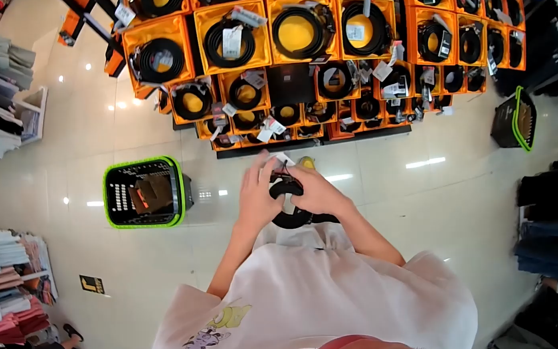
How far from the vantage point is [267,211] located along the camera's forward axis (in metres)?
0.476

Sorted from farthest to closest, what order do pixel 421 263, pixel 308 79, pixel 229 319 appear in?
pixel 308 79, pixel 421 263, pixel 229 319

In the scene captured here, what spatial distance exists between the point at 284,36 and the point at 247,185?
35.9cm

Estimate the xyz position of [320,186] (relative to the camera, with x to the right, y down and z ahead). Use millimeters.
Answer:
(78, 23, 463)

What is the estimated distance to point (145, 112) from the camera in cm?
171.7

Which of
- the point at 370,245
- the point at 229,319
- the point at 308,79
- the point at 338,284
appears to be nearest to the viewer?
the point at 229,319

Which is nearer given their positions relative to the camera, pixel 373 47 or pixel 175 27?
pixel 175 27

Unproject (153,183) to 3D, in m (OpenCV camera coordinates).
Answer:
(-0.771, 0.068, 1.386)

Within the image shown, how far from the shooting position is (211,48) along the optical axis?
45.7 centimetres

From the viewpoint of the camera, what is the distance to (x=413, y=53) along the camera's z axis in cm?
49.4

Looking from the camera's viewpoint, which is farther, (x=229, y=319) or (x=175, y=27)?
(x=175, y=27)

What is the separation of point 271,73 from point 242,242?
51.1cm

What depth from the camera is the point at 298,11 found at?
0.443 metres

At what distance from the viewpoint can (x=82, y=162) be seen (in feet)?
5.292

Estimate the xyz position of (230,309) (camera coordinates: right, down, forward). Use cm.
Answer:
(-6.3, 19.0, 30.1)

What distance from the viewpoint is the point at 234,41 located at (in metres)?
0.459

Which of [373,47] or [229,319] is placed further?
[373,47]

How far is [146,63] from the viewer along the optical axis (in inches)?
17.00

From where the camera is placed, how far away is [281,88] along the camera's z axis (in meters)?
0.787

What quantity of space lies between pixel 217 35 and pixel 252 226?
1.311 feet

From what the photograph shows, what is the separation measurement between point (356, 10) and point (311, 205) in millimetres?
437

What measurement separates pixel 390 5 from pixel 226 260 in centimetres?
67.8

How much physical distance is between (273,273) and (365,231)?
194mm
